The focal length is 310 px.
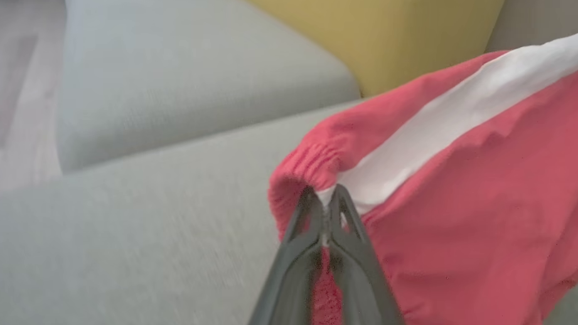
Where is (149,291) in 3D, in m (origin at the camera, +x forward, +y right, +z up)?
(0.229, -0.100, -0.093)

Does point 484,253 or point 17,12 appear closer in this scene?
point 484,253

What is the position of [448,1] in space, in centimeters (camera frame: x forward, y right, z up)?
(55.3, 30.4, 30.9)

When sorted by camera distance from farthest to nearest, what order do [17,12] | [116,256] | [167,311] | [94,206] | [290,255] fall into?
[17,12] → [94,206] → [116,256] → [167,311] → [290,255]

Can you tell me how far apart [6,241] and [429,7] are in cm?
68.0

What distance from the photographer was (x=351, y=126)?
0.388ft

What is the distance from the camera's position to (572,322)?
0.20m

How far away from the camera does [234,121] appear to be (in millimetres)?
554

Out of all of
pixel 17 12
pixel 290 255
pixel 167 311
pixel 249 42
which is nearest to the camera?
pixel 290 255

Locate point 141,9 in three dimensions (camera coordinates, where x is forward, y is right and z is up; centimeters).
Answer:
(89.1, -40.6, 42.4)

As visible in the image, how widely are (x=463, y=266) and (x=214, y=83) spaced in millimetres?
512

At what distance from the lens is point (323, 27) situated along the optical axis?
0.80 meters

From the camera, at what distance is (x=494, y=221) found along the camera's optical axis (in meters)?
0.16

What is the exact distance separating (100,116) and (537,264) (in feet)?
1.85

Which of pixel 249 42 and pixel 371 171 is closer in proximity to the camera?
pixel 371 171

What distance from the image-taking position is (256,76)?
0.59 metres

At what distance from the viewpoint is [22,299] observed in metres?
0.23

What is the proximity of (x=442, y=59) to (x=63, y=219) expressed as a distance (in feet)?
2.26

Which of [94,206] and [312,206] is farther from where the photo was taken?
[94,206]

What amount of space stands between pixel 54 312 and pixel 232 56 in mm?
525

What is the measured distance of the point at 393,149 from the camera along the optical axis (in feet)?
0.45

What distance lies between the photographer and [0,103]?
1236mm

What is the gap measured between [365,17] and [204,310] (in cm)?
63.9
